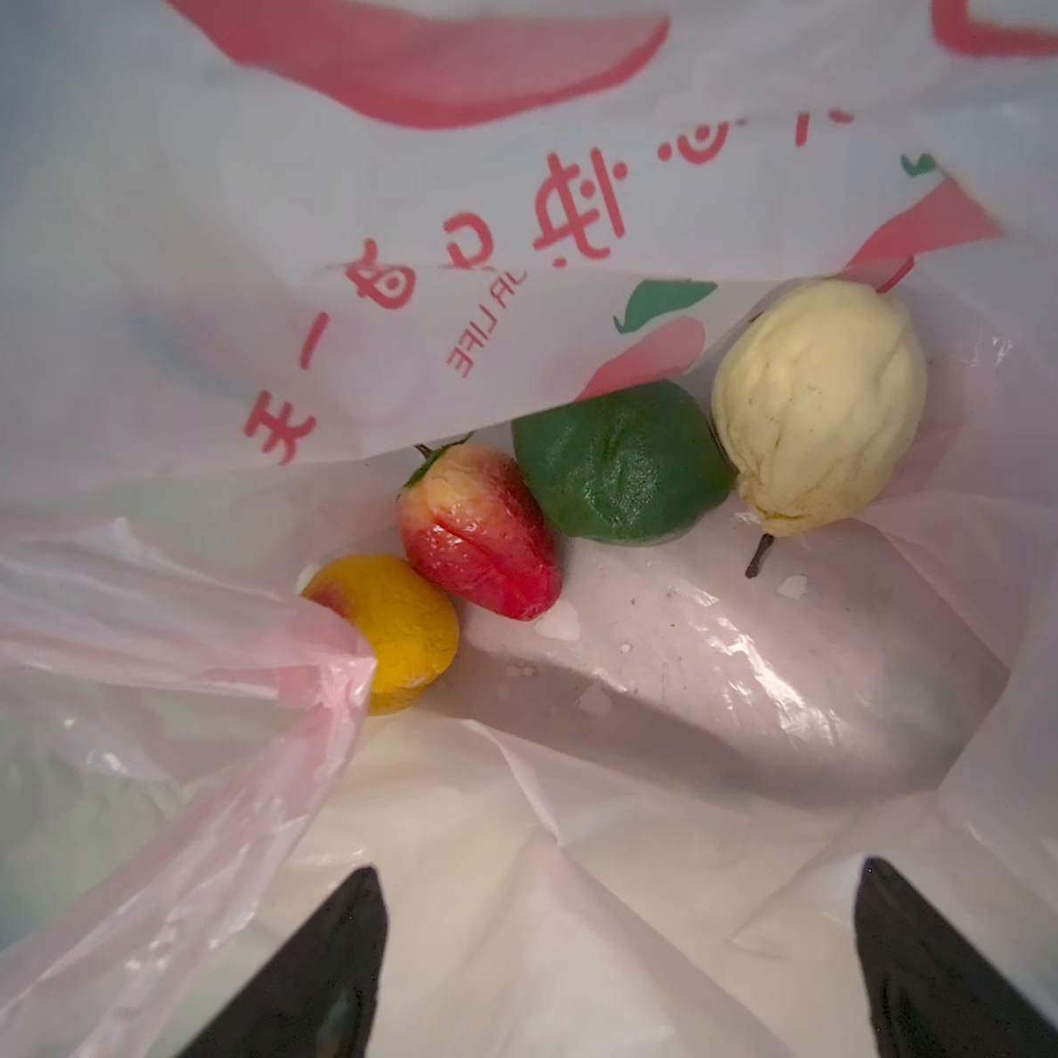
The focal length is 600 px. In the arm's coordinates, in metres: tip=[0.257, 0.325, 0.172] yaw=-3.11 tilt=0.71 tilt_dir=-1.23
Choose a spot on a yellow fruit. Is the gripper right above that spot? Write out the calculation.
Yellow fruit: pixel (381, 597)
Where the gripper would land: (699, 762)
Gap right in the picture: about -0.115 m
Gap up in the picture: about 0.060 m
Picture right, in the arm's axes = (cos(yaw), sin(yaw)) = (cos(-3.11), sin(-3.11)) = (-1.000, -0.032)
Picture up, in the arm's axes = (-sin(yaw), cos(yaw)) = (0.032, -1.000)
Move = gap right * picture right + gap up * picture up = -0.115 * (-1.000, -0.032) + 0.060 * (0.032, -1.000) = (0.117, -0.056) m
Target = tip + move = (0.257, 0.325) + (0.117, -0.056) = (0.374, 0.269) m
Length of the move = sqrt(0.117^2 + (-0.056)^2) = 0.130 m
Lined up (within 0.02 m)? 0.130 >= 0.02, so no
